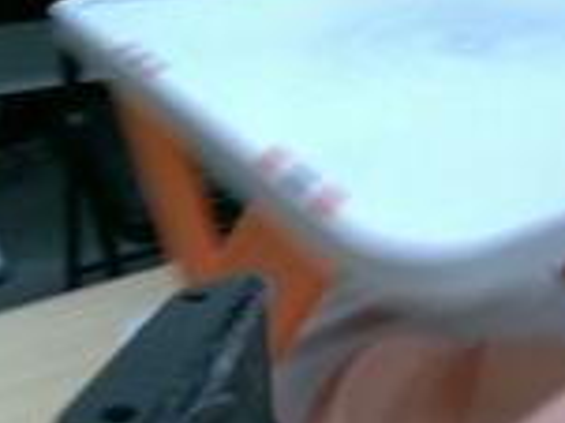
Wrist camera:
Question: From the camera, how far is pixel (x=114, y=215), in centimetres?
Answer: 110.7 cm

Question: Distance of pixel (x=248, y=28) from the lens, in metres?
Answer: 0.325 m

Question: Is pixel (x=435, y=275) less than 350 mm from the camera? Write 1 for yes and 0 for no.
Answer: 1

